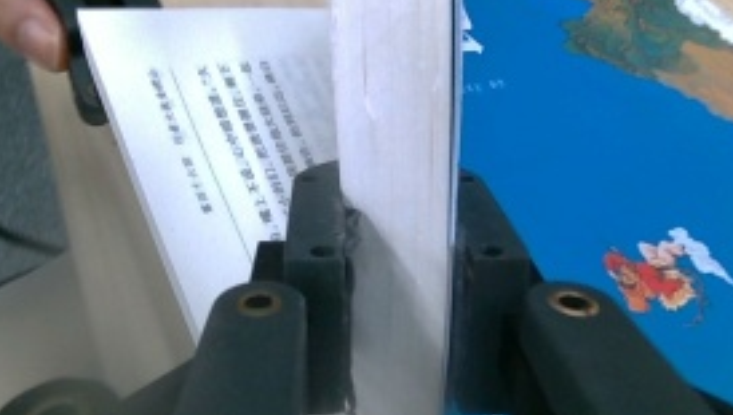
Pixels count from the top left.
Prompt: Can you tell if the blue cover near (651, 148) is more than 10 centimeters away from the camera?
Response: Yes.

Prompt: Can you tell if the spot at pixel (177, 202) is more than 20 centimeters away from the camera?
Response: No.

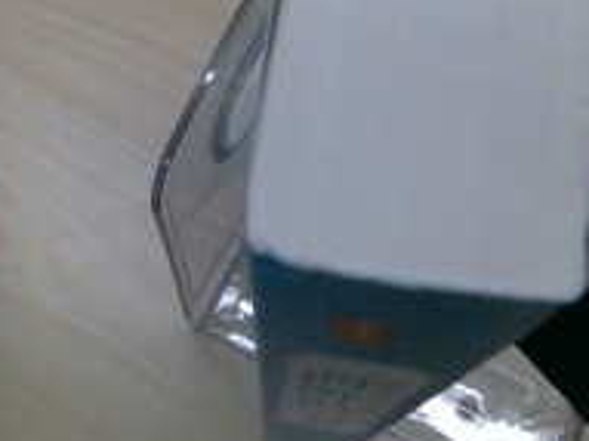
Prompt: Can you tell if the spot at pixel (81, 288) is more than 24 centimeters away from the camera?
Response: Yes.

Prompt: Can you tell if the spot at pixel (63, 343) is more than 20 centimeters away from the camera?
Response: Yes.

